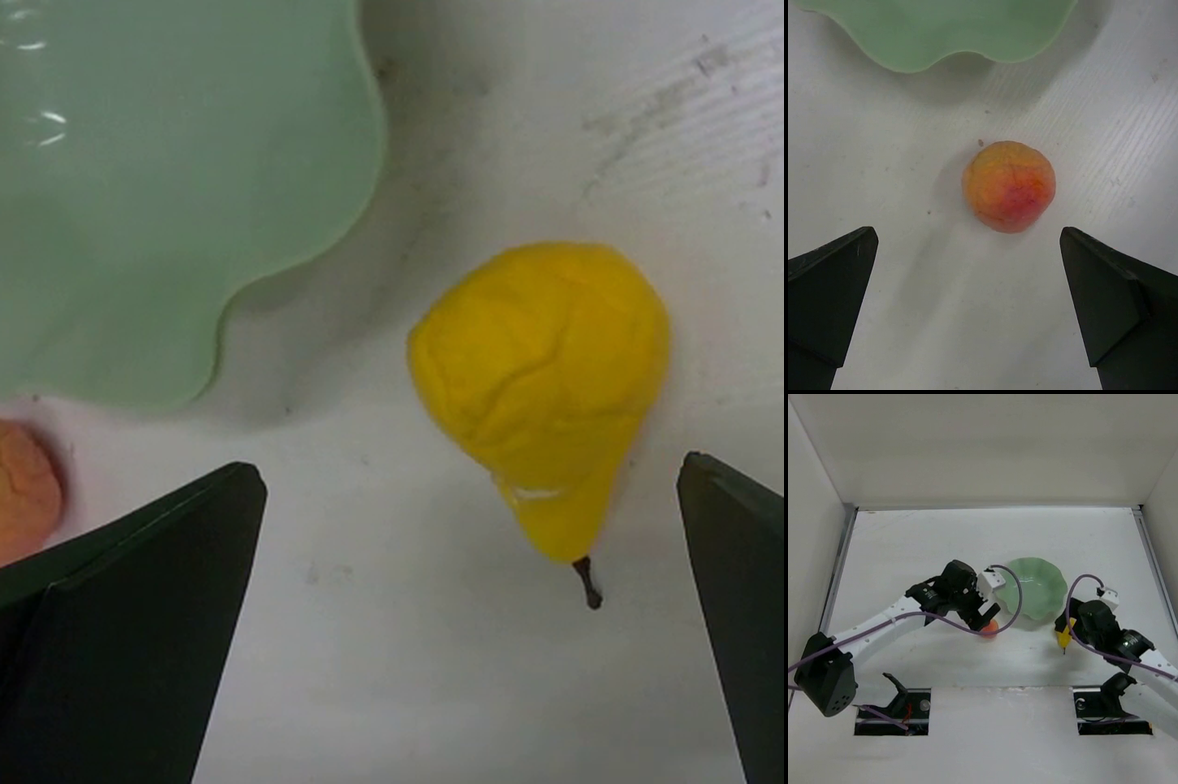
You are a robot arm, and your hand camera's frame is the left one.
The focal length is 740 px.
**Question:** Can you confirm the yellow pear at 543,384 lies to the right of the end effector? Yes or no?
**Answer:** yes

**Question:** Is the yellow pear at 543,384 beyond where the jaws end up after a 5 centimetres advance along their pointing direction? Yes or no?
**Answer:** no

